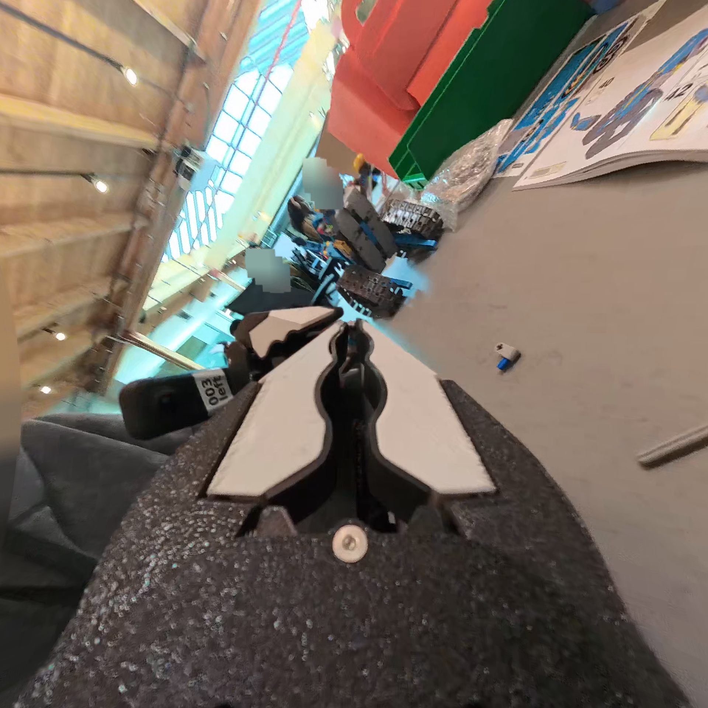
**Which object, the surface at 584,164 or the surface at 704,120, has more distance to the camera?**
the surface at 584,164

**How far from the camera would you say the surface at 631,506 is (cm)?**
10.8 cm

**From the camera's point of view, which is nearer: the surface at 57,63 or the surface at 239,91?**
the surface at 57,63

**So how far away from us is the surface at 354,226 in this picture (cm)?**
38.3 cm

